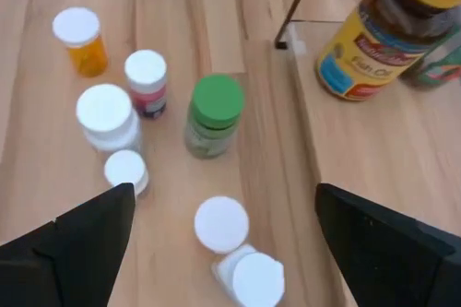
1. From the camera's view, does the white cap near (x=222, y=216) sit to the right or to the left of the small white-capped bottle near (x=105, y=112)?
right
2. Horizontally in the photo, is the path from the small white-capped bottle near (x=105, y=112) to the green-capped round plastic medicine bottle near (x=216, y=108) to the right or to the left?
right
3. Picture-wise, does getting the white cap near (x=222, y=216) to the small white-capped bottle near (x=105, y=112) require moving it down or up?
up
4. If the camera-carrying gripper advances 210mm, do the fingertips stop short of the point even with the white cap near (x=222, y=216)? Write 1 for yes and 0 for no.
0
